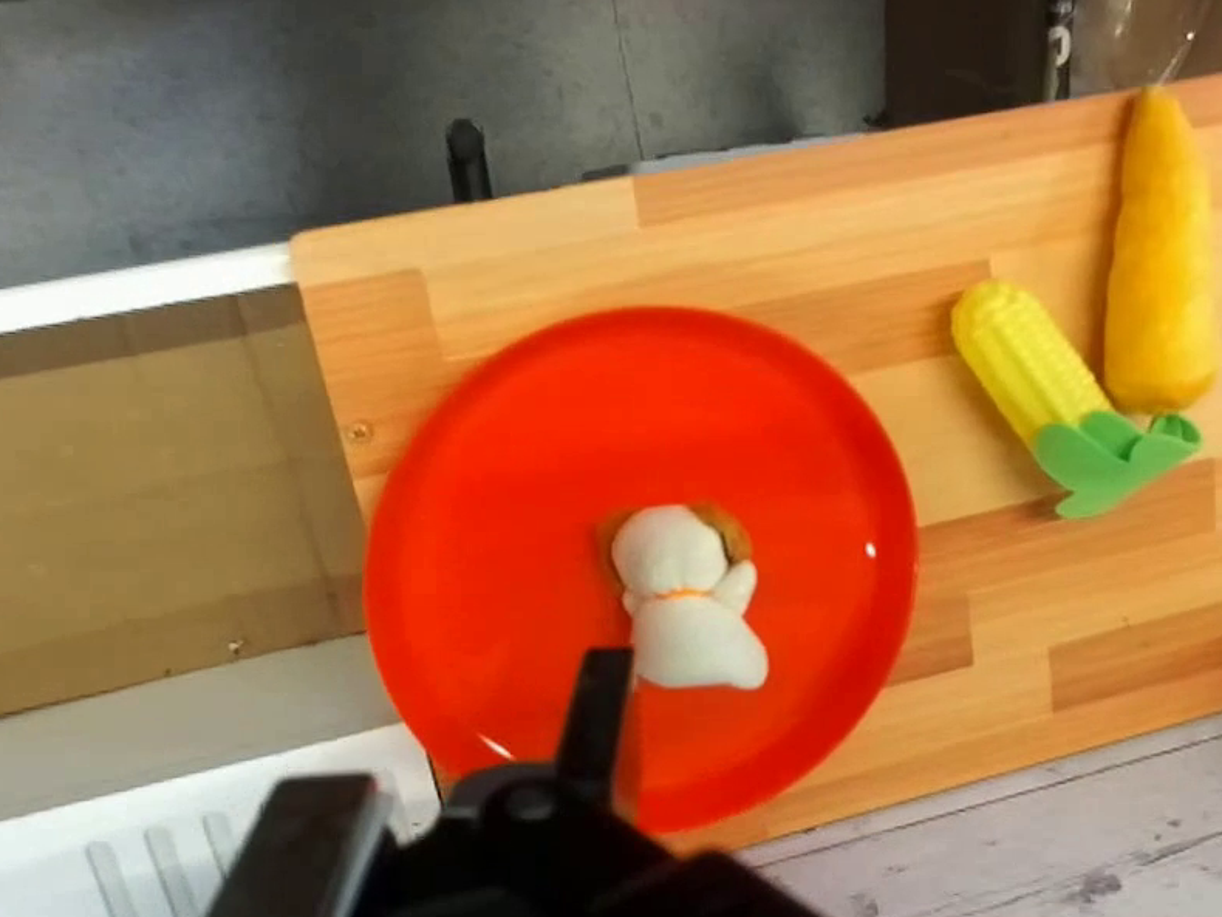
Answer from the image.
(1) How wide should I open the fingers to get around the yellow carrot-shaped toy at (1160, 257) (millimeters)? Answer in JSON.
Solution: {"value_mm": 32}
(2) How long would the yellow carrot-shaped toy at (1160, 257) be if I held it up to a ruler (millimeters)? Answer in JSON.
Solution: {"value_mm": 108}
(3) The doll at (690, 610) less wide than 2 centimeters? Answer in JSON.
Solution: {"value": false}
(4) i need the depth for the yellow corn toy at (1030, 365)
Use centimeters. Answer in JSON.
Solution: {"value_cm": 36.9}
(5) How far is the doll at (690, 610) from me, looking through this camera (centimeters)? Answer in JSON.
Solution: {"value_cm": 35.4}
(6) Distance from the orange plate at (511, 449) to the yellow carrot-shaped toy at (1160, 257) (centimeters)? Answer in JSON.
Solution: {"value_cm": 22.2}
